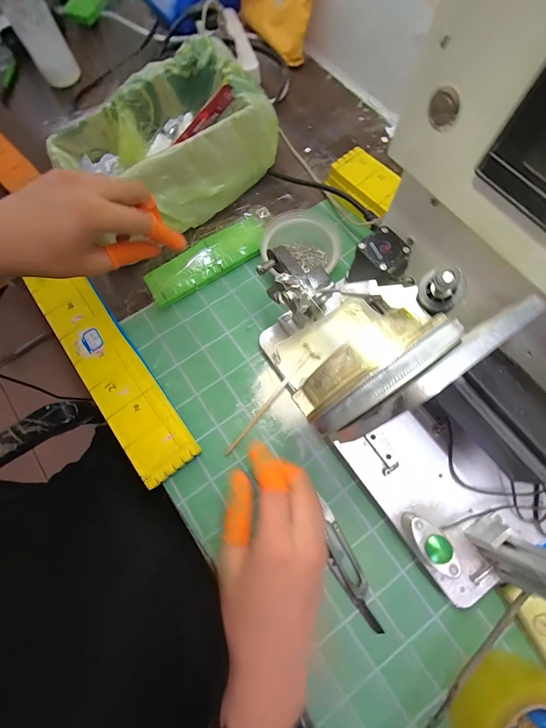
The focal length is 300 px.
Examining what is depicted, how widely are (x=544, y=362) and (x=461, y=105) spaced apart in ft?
0.70

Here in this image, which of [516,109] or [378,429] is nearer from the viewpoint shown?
[516,109]

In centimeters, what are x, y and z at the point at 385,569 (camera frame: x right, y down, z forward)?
(11.7, 21.5, 31.6)

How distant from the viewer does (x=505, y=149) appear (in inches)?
6.13

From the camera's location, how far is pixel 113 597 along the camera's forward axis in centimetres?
40.4

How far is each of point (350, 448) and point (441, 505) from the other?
0.11m

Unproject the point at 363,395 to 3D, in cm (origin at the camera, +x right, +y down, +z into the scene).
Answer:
(5.2, 1.8, 17.4)

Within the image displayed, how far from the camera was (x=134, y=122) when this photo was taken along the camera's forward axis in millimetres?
394

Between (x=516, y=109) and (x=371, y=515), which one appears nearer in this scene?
(x=516, y=109)

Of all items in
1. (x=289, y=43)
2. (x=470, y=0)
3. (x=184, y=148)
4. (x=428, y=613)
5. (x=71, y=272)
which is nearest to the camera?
(x=470, y=0)

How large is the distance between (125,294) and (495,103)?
41.4cm

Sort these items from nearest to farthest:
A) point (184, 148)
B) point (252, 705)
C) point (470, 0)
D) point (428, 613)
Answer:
point (470, 0), point (252, 705), point (428, 613), point (184, 148)

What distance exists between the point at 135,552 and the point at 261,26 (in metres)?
0.85

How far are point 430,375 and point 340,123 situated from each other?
507 mm

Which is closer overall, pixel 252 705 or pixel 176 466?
pixel 252 705

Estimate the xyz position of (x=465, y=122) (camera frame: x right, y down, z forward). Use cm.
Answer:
(10.7, -13.5, 16.8)

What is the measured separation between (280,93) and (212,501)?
605 mm

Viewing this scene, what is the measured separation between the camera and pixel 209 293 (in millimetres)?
409

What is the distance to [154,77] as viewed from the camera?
36.6 centimetres

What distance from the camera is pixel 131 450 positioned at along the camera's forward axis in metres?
0.34

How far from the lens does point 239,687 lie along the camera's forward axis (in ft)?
0.66

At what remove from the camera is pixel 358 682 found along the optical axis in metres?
0.29

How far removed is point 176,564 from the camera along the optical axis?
0.43 meters
